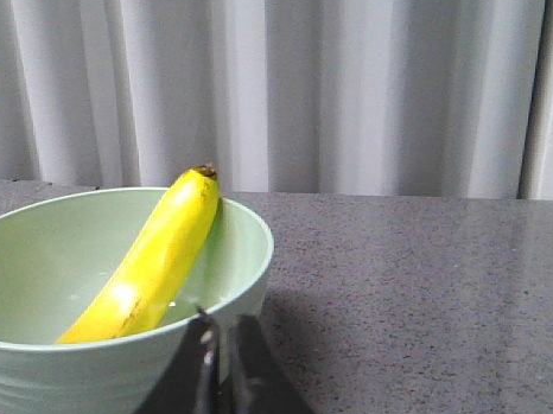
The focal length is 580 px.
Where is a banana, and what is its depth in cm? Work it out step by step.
Location: (133, 300)
Endpoints: (129, 250), (179, 287)
Size in the image = sqrt((179 - 129)^2 + (287 - 250)^2) = 62 px
Physical size: about 3.9 cm
Distance = focal length * physical size / size in the image = 580 * 3.9 / 62 = 36.5 cm
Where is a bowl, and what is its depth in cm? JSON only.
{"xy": [12, 282], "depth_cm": 38.6}
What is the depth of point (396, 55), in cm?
61.0
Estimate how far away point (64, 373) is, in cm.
25.6
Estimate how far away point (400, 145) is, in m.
0.646
